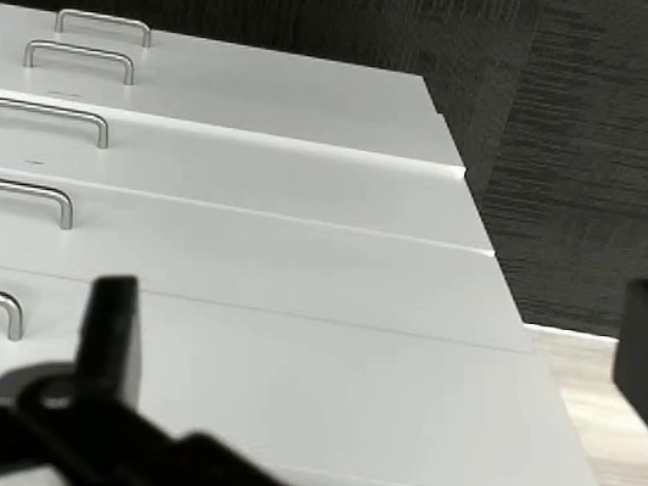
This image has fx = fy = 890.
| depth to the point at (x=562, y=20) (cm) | 120 |
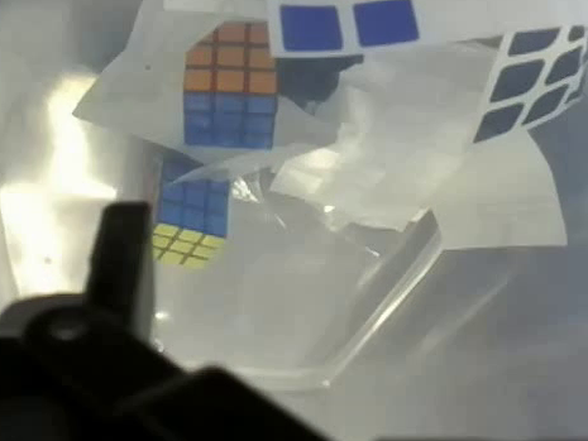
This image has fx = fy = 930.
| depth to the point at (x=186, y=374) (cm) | 10 |
